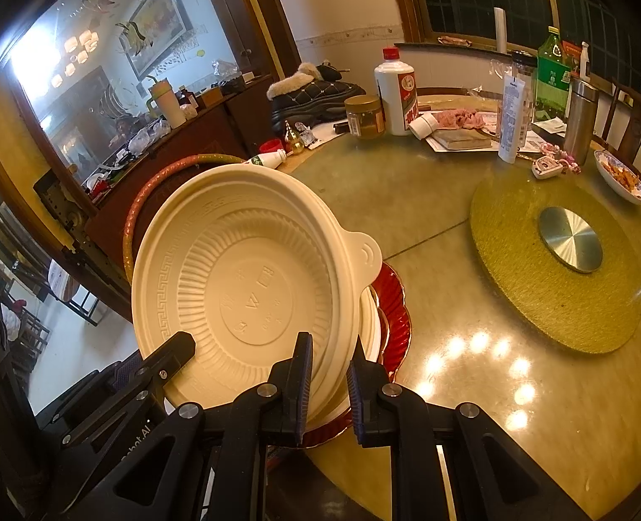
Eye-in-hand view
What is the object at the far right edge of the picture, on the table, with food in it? A bowl of food
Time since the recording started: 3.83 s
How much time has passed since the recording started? 3.83 seconds
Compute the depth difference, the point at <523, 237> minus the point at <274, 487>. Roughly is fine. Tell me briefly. About 78 mm further away.
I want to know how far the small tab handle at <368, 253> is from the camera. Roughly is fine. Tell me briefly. It's roughly 110 mm from the lens.
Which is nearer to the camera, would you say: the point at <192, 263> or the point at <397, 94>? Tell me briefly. I'd say the point at <192, 263>.
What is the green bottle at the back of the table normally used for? Holding a drink
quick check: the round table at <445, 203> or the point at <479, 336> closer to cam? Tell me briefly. The point at <479, 336>, by the look of it.
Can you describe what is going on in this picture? A black two-jawed gripper is at a stack of cream-coloured disposable plates or bowls beside a round table that has bottles, jars and a round gold mat on it.
